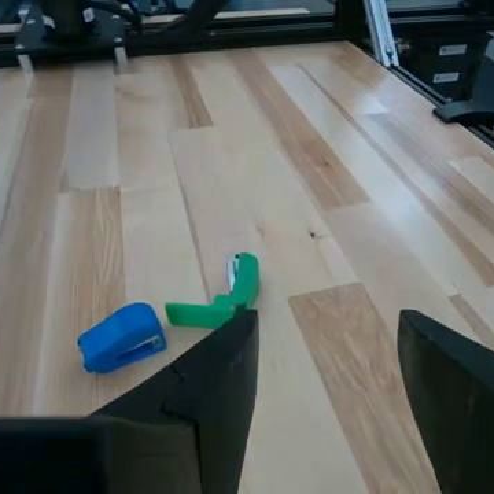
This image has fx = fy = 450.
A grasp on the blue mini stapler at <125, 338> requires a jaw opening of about 0.9in.
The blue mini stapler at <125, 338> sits 8.3in from the camera.
